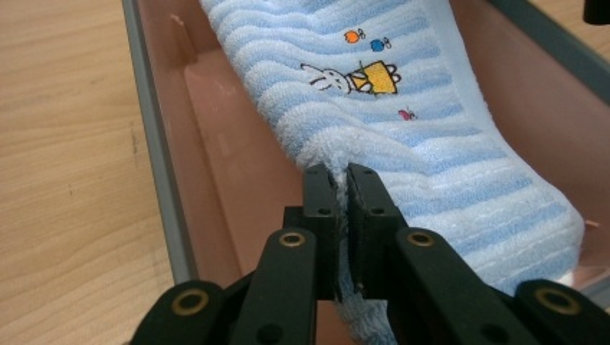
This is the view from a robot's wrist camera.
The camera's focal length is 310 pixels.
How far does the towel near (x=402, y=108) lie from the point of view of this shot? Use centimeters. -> 16.8
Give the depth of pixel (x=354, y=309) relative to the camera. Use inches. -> 3.7
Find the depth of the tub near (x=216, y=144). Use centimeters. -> 21.4
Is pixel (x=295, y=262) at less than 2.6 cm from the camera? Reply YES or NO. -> NO
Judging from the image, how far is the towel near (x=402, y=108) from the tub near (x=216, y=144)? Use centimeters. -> 12.3
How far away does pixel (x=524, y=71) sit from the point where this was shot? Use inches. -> 6.6
